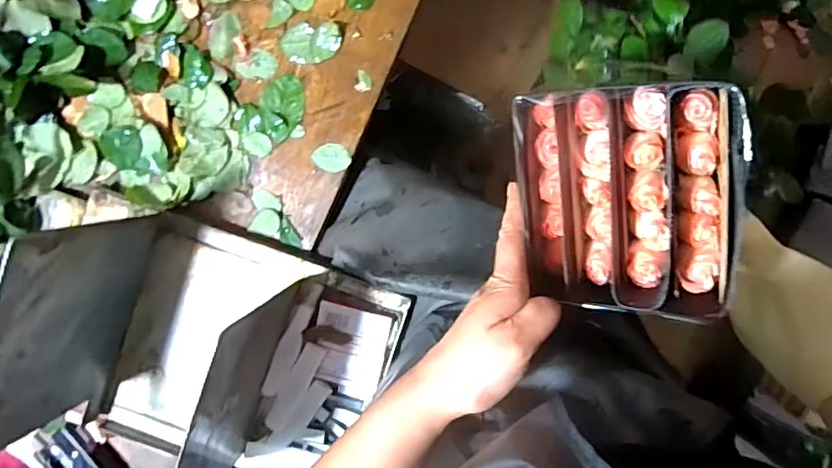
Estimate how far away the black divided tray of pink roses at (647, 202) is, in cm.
37.2
